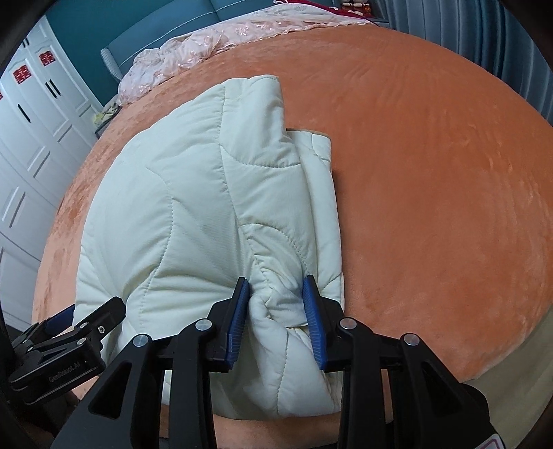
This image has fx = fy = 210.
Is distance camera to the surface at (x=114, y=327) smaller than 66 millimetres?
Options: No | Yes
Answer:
No
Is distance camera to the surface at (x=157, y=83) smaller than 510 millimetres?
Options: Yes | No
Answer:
No
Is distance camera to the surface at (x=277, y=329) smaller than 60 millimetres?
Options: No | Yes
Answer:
No
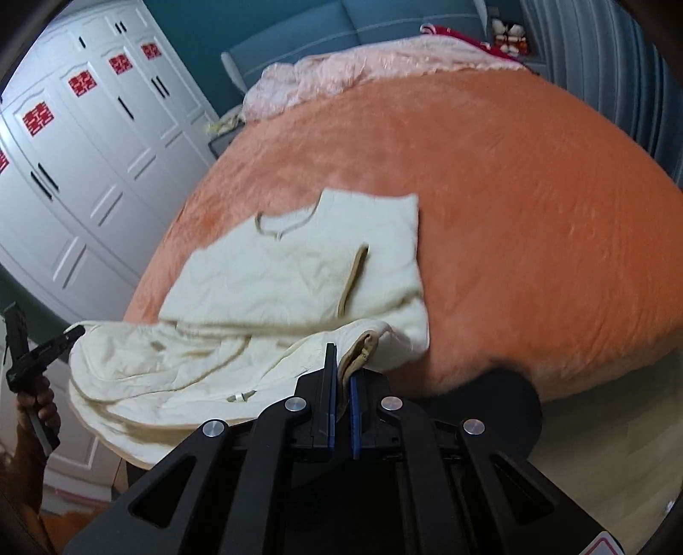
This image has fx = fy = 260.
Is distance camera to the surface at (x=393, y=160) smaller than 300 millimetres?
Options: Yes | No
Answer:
No
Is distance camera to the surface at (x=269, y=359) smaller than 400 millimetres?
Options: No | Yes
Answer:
Yes
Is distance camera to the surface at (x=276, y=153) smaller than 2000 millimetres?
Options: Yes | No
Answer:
Yes
